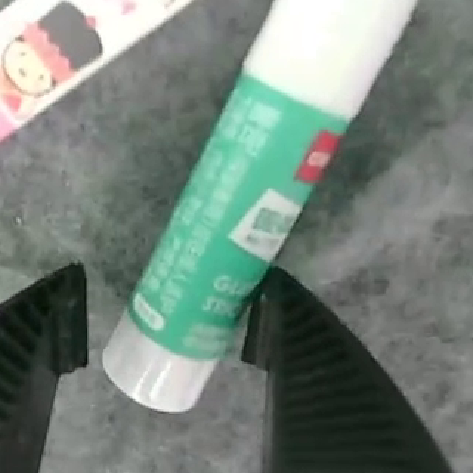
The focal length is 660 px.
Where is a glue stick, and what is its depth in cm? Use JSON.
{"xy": [260, 170], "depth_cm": 10.5}
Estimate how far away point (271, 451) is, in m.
0.085
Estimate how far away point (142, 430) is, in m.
0.142
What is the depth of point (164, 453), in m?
0.144
